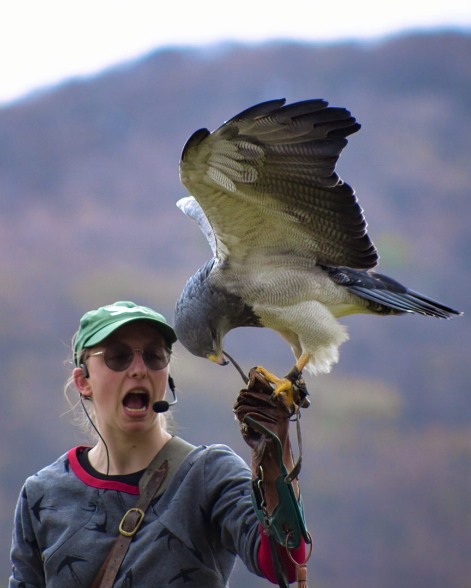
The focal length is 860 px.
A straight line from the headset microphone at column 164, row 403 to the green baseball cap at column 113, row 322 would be 0.5ft long.
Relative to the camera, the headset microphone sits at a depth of 4.5ft.
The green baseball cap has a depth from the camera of 4.6ft.
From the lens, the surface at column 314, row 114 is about 4.5ft away.
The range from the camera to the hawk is 5.0ft.
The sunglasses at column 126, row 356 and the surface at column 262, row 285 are 0.9ft apart.
